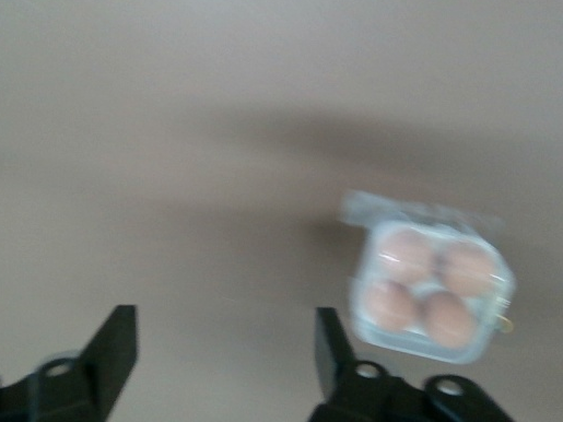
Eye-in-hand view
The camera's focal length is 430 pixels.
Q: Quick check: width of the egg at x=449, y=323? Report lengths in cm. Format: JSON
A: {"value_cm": 3.6}
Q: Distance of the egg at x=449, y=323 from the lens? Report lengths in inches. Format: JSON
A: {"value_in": 13.1}
